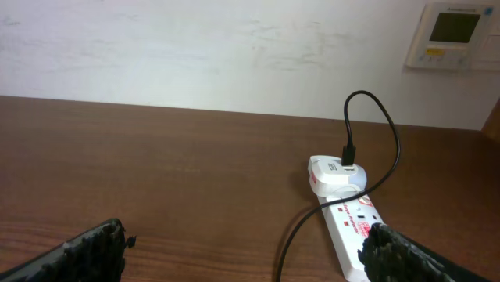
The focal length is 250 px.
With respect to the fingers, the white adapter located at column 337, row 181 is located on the right.
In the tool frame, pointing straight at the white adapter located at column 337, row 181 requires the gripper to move down.
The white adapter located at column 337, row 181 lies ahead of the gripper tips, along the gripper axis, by 206 millimetres.
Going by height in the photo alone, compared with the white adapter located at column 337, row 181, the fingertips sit lower.
